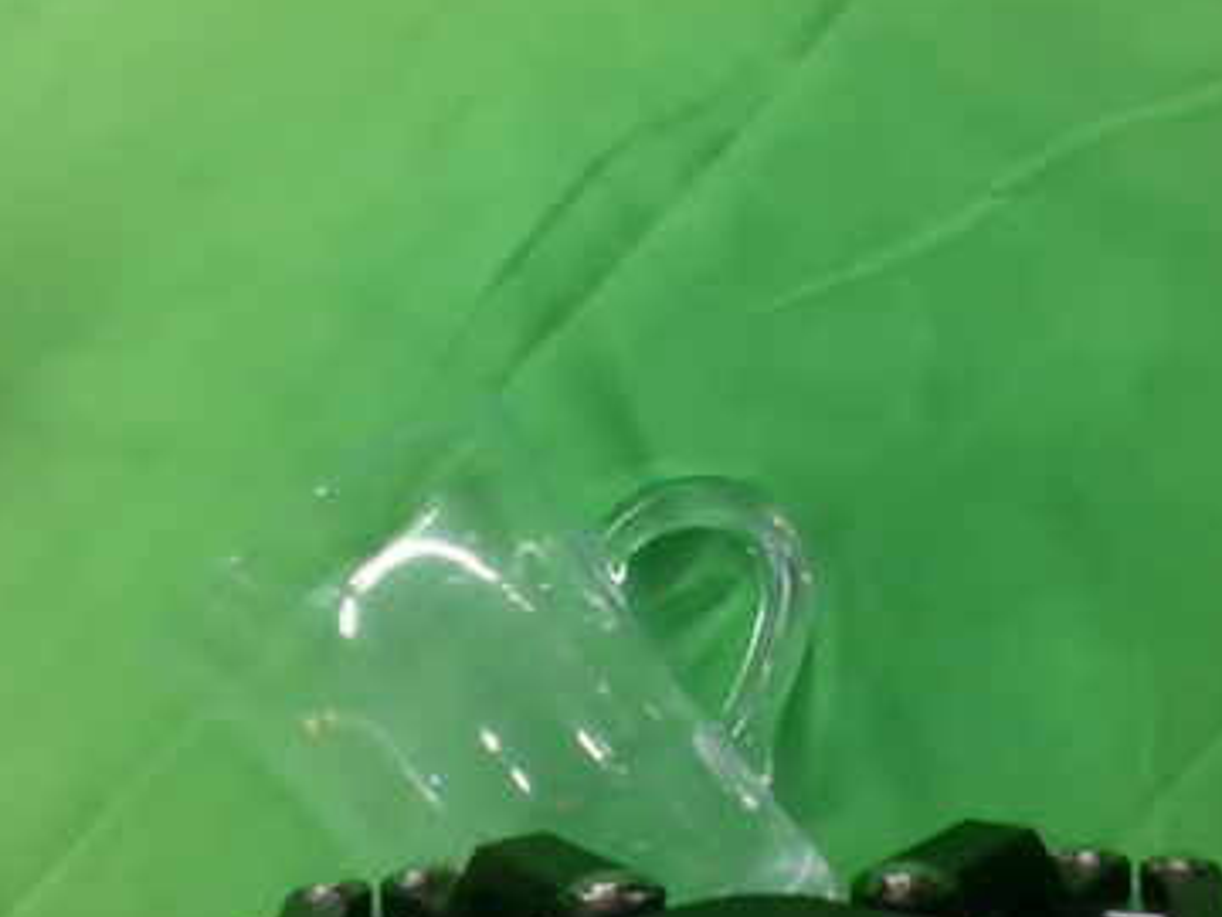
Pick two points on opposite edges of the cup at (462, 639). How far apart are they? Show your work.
Physical span ≈ 14.7 cm
Edges: (193, 613), (795, 672)
Span in the image = √((795 − 193)² + (672 − 613)²) = 605 px
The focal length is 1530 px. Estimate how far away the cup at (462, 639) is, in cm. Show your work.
Depth = focal length × physical span ÷ span in the image = 1530 × 14.7 ÷ 605 = 37.2 cm
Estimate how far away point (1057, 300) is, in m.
0.362
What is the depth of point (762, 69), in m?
0.375
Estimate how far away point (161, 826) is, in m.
0.368
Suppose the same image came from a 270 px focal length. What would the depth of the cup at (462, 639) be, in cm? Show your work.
Depth = focal length × physical span ÷ span in the image = 270 × 14.7 ÷ 605 = 6.6 cm
